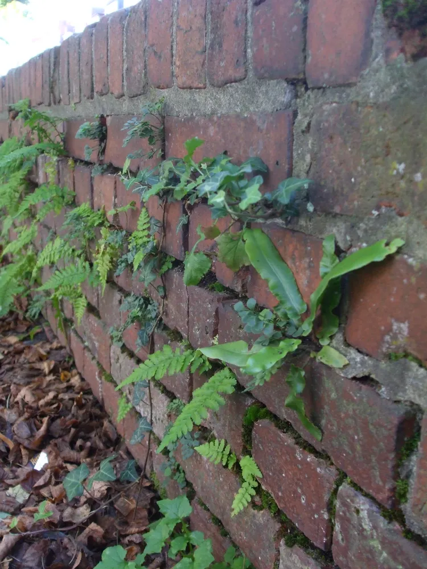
Prompt: open gripper how much for the weathered brick seen at column 295, row 481 (cm)?
Response: approximately 6.4cm

Prompt: If you stretched a string from the weathered brick seen at column 295, row 481 straight to the fern frond seen at column 201, row 405, how long would it be (cm)?
Response: approximately 13.8cm

Prompt: Can you estimate how long the fern frond seen at column 201, row 405 is (cm)?
Response: approximately 12.4cm

